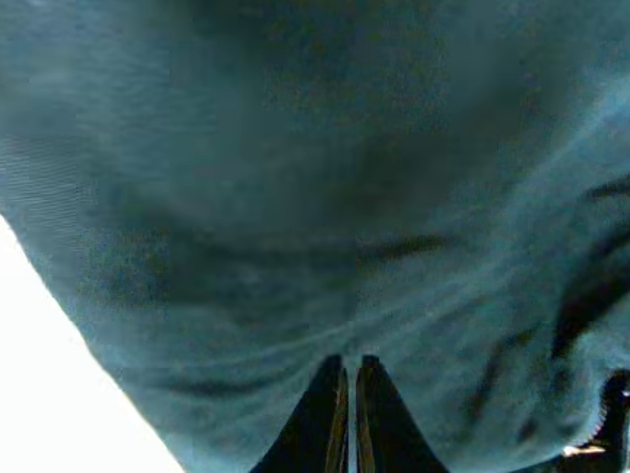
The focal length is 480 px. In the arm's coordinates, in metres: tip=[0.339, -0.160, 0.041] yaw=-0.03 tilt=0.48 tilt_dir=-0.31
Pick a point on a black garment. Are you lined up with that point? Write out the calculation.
Black garment: pixel (429, 158)
Where the gripper would land: (300, 289)
Gap right in the picture ~ 0.038 m
Gap up in the picture ~ 0.025 m
Picture right, in the arm's axes = (cos(yaw), sin(yaw)) = (cos(-0.03), sin(-0.03)) = (1.000, -0.030)
Picture up, in the arm's axes = (-sin(yaw), cos(yaw)) = (0.030, 1.000)
Move = gap right * picture right + gap up * picture up = 0.038 * (1.000, -0.030) + 0.025 * (0.030, 1.000) = (0.039, 0.024) m
Goal = tip + move = (0.339, -0.160) + (0.039, 0.024) = (0.378, -0.136) m
Length of the move = sqrt(0.039**2 + 0.024**2) = 0.046 m
Lined up (within 0.02 m)? 0.046 >= 0.02, so no
